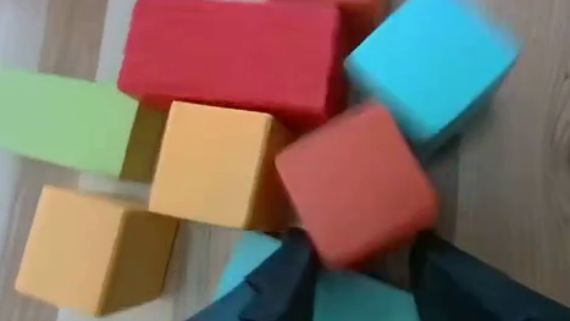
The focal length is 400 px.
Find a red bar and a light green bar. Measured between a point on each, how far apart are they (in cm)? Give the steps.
Red bar: pixel (236, 54), depth: about 9.6 cm
Light green bar: pixel (55, 121), depth: about 11.4 cm
Gap in the image plane: about 5.8 cm
Depth gap = 11.4 - 9.6 = 1.8 cm
Distance = sqrt(gap in the image plane^2 + depth gap^2) = sqrt(5.8^2 + 1.8^2) = 6.1 cm
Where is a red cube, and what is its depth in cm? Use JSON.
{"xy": [358, 186], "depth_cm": 8.5}
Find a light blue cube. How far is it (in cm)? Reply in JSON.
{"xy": [433, 61], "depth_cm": 8.9}
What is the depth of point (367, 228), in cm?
8.4
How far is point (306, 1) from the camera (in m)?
0.10
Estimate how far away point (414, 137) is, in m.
0.09
